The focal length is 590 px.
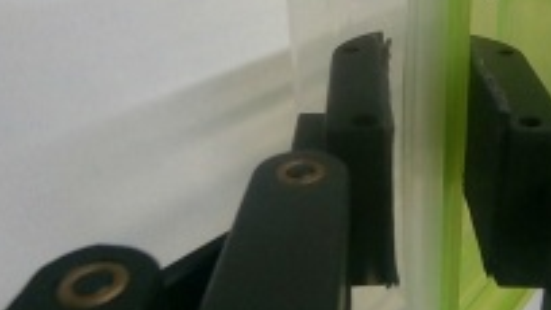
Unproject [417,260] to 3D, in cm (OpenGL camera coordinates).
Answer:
(2.5, -1.9, -10.3)

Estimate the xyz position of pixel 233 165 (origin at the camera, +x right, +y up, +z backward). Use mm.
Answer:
(-11, -3, -174)

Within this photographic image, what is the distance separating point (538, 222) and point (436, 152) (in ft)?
0.07

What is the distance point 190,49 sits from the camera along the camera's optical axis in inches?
6.91

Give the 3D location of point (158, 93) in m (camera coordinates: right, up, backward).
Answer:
(-0.031, 0.017, -0.167)

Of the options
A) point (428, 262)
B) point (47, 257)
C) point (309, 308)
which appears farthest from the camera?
point (47, 257)

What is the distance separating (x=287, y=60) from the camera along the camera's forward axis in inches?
7.63

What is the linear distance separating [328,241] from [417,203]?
0.128 ft

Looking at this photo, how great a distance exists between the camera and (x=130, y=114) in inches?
6.36

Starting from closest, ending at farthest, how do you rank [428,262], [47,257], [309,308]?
[309,308], [428,262], [47,257]

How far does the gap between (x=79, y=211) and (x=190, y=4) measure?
6.8 cm

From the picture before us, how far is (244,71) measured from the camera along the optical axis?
0.604 ft

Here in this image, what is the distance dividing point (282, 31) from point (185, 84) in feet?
0.14

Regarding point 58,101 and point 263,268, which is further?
point 58,101

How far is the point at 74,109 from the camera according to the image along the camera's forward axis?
154 millimetres

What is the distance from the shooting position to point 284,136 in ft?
0.61

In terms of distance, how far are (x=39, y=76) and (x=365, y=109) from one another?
9.6 cm

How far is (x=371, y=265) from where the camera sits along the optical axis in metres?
0.09

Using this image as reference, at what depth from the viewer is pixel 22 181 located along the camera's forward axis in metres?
0.14

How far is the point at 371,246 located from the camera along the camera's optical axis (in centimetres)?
8.5
